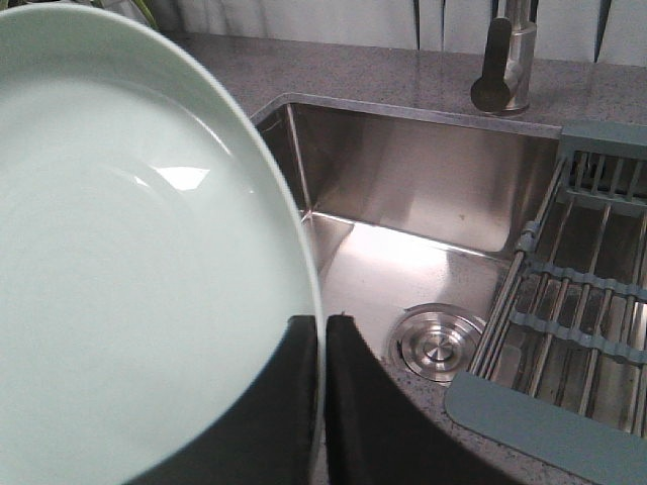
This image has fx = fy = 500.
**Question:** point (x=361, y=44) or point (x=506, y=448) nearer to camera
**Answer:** point (x=506, y=448)

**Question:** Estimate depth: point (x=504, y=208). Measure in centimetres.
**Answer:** 62.4 centimeters

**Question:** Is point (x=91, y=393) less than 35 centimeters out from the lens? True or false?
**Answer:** true

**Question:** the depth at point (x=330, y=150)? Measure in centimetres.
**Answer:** 72.0 centimeters

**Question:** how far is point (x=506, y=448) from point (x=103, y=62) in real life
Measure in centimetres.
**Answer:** 27.2 centimeters

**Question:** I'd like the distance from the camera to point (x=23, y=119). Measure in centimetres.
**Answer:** 16.1 centimeters

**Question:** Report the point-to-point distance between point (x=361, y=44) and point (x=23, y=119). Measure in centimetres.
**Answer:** 71.2 centimeters

